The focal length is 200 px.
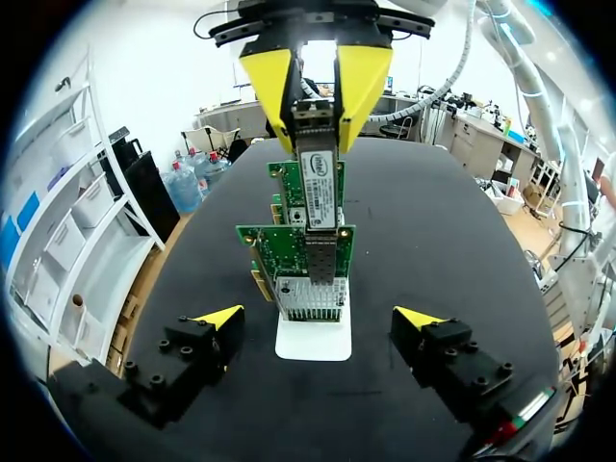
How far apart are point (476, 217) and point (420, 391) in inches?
13.97

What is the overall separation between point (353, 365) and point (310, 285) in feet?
0.37

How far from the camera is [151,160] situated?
43.50 inches

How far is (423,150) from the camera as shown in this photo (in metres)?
0.56

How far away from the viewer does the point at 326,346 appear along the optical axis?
0.19 meters

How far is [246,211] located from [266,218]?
0.05m

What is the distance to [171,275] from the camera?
25.5 cm

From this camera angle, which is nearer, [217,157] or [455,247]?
[455,247]

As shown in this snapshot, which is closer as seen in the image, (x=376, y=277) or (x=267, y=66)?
(x=267, y=66)

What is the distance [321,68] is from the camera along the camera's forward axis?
197.5cm

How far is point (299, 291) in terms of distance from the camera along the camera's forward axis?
14.7 centimetres

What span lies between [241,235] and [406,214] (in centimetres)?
30.5

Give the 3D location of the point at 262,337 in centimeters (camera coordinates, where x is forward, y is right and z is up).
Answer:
(20.0, -6.2, -11.4)

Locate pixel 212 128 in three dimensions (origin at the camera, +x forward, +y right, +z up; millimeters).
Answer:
(1558, -1011, 1028)

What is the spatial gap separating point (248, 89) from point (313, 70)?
89.5 centimetres

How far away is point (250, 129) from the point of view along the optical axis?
2.74 metres

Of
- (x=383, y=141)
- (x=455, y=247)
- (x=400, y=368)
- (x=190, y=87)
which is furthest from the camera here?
(x=190, y=87)

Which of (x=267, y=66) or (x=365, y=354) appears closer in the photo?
(x=267, y=66)

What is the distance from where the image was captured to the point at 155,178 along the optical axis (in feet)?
3.88

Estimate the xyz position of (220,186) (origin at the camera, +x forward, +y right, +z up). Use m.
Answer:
(0.434, -0.230, 0.117)

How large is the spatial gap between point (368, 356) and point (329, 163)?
19.6 cm

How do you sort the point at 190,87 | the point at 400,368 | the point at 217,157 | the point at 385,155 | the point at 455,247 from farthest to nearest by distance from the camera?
the point at 190,87 → the point at 217,157 → the point at 385,155 → the point at 455,247 → the point at 400,368

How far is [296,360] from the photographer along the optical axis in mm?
182
